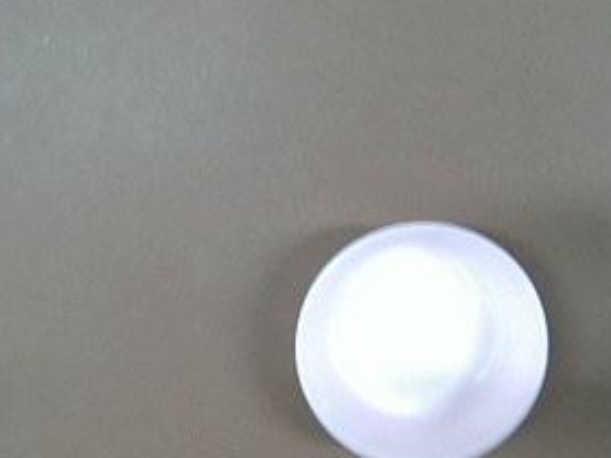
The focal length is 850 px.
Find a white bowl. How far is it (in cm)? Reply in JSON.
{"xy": [419, 329], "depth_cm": 44.1}
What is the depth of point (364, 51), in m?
0.419
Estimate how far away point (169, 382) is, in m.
0.459
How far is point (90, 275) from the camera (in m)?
0.449
